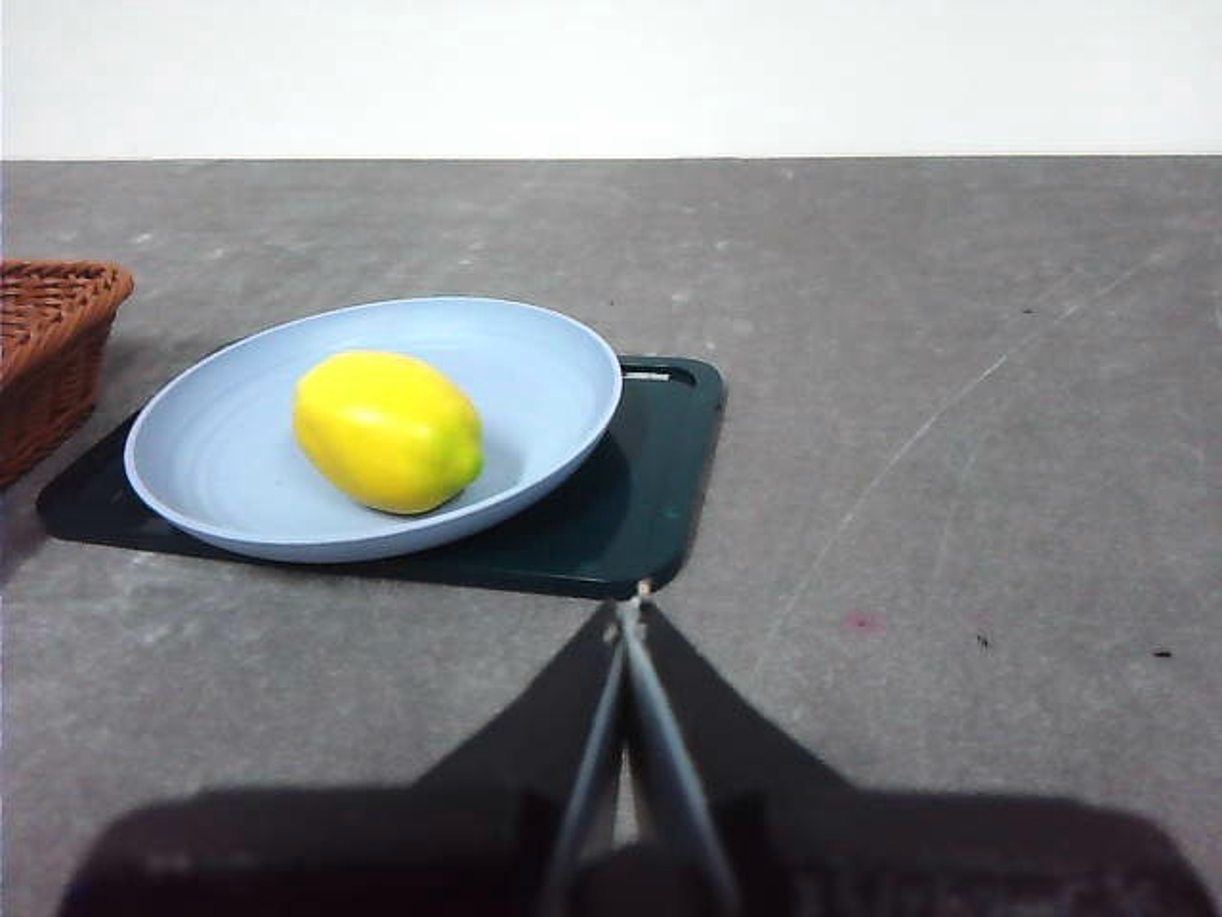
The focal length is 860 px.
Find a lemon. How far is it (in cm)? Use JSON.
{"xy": [386, 430], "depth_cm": 30.7}
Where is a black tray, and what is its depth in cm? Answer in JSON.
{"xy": [631, 497], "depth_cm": 34.0}
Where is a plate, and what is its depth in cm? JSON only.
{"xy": [545, 373], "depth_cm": 40.2}
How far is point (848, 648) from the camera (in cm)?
27.6
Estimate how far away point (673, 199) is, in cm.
65.1
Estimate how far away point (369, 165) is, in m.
0.775
